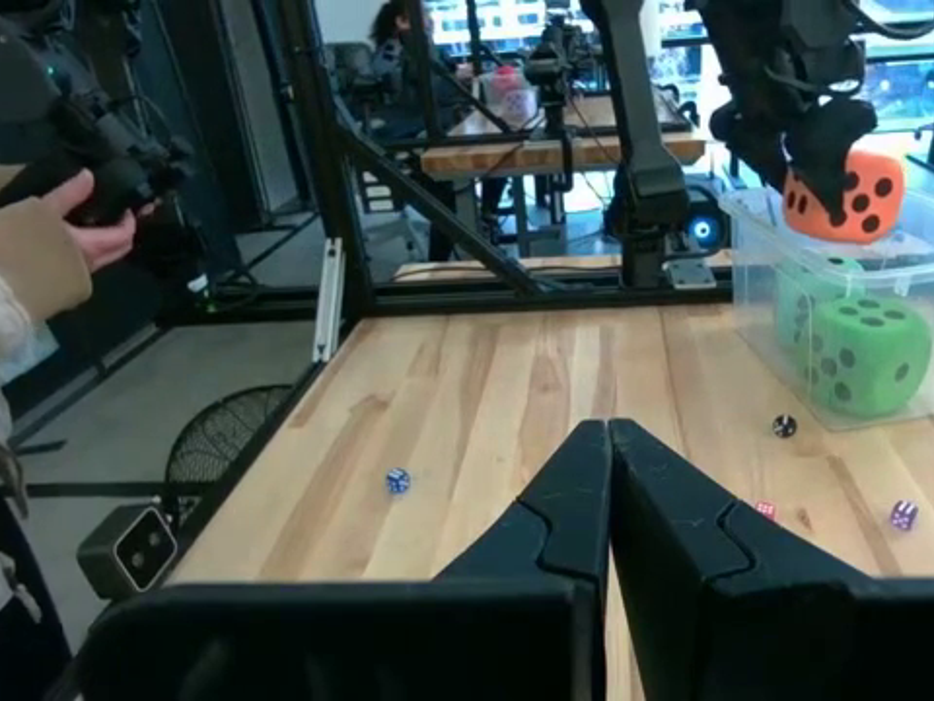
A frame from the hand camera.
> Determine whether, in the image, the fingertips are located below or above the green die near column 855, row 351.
In the image, the fingertips are below the green die near column 855, row 351.
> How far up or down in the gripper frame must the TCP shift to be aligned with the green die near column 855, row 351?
The gripper should go 124 mm down.
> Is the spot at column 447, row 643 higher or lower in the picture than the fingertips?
The spot at column 447, row 643 is lower in the picture.
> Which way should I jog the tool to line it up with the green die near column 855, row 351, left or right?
right
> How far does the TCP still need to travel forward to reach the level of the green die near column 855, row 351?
Close to 369 mm.
